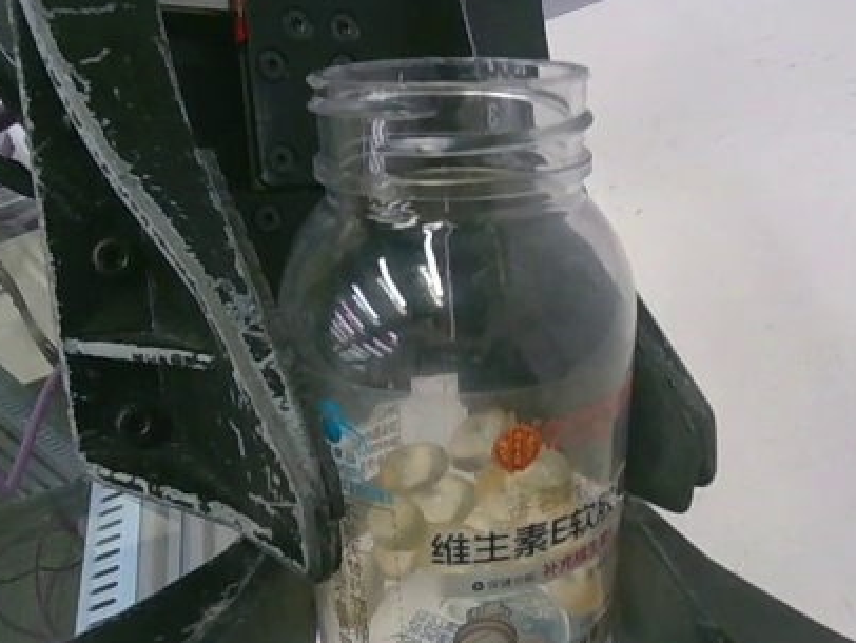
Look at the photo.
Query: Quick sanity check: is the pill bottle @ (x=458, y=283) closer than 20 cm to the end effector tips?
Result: yep
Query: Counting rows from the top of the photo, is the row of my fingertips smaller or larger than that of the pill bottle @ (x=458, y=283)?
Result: larger
